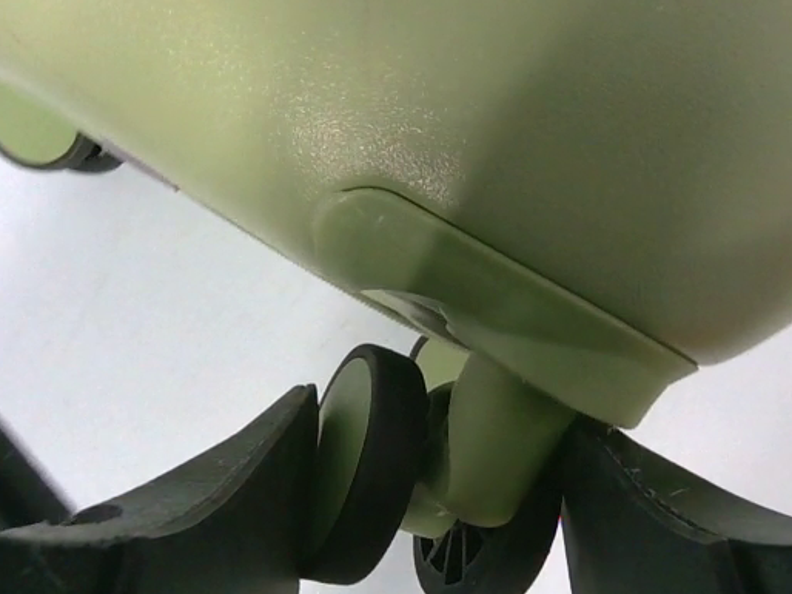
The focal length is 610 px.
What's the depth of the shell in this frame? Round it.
around 3 inches
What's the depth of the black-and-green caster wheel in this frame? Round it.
around 5 inches
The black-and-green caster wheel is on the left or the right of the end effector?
left
